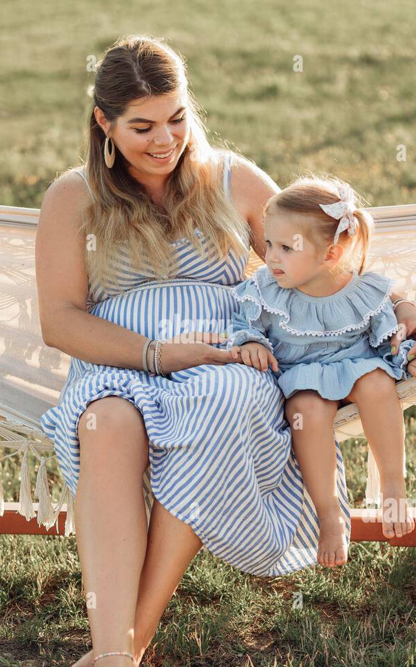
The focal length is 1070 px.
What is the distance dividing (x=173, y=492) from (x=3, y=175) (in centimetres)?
478

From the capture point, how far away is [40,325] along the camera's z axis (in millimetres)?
2544

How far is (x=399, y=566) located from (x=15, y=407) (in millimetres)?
1011

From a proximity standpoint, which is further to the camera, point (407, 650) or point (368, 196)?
point (368, 196)

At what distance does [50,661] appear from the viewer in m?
2.27

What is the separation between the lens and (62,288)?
7.71ft

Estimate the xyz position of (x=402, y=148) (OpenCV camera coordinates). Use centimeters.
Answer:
(106, -101, 583)

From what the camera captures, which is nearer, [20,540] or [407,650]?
[407,650]

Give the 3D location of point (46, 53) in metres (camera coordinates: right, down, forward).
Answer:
(-1.30, -2.26, 8.64)

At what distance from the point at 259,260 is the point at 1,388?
68 centimetres

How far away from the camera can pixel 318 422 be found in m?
2.14

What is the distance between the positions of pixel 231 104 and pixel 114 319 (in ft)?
18.2

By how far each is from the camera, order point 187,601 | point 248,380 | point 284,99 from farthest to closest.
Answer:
1. point 284,99
2. point 187,601
3. point 248,380

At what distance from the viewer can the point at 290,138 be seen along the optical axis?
7166 mm

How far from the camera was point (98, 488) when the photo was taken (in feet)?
6.56

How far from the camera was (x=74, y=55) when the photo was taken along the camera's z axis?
8.53 m

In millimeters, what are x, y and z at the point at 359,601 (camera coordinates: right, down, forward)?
(355, 626, 2477)

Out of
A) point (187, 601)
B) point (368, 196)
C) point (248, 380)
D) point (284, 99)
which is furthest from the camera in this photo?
point (284, 99)

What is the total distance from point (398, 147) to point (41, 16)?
3.95 m

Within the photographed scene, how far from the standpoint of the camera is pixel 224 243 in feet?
7.87

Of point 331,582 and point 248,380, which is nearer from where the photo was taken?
point 248,380

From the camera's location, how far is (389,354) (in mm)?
2225

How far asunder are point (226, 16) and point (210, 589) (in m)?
7.30
